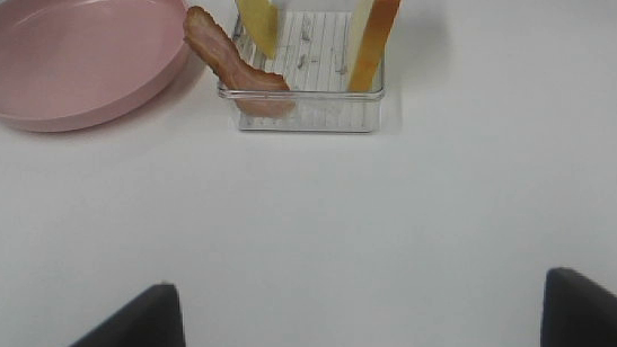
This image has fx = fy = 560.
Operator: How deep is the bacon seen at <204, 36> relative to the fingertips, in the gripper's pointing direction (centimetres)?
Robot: It's 34 cm.
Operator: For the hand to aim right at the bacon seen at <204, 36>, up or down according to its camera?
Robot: In the picture, up.
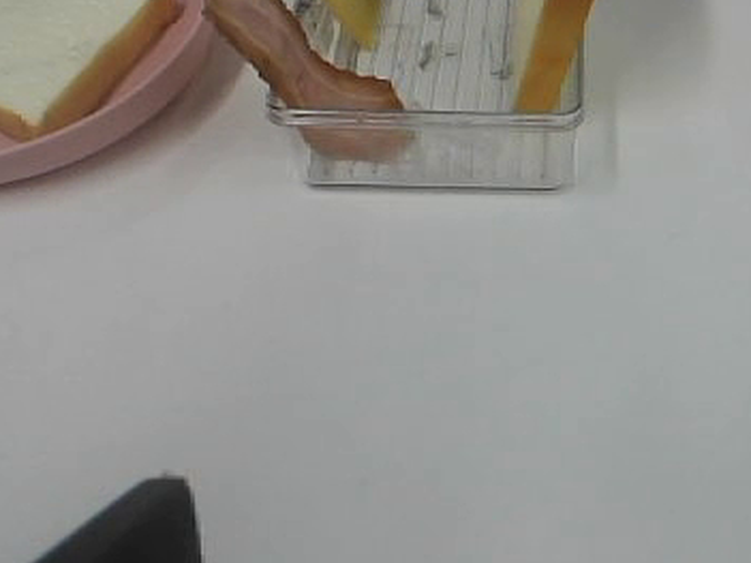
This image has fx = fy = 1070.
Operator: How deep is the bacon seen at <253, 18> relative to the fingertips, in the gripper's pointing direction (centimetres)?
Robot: It's 34 cm.
